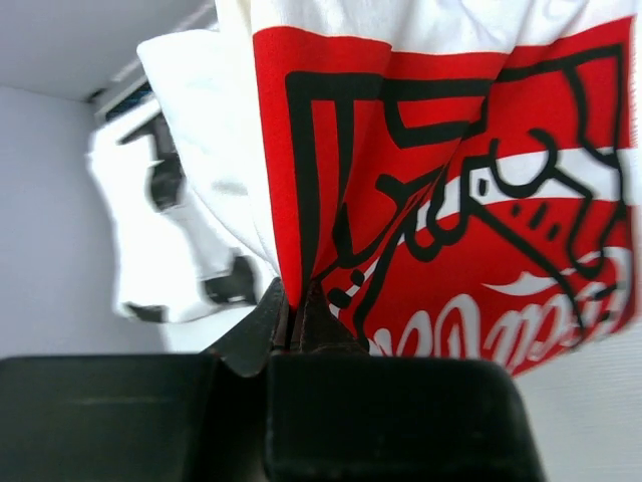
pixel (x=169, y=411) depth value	1.3 inches
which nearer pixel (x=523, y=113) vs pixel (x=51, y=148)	Pixel (x=523, y=113)
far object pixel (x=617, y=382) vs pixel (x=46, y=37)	Pixel (x=46, y=37)
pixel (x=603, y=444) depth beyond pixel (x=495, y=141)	1.5 inches
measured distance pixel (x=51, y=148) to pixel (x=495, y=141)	19.0 inches
